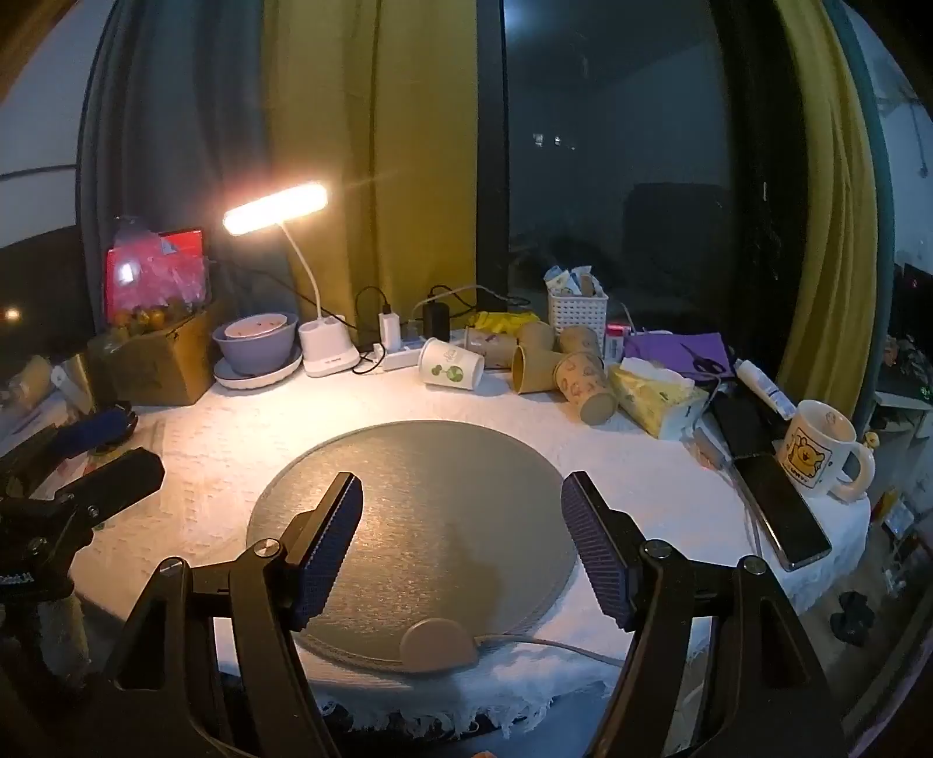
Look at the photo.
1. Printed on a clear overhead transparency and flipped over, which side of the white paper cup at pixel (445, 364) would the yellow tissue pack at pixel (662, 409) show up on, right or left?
Left.
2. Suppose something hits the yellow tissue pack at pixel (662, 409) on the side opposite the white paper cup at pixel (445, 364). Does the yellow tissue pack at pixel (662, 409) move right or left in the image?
Left.
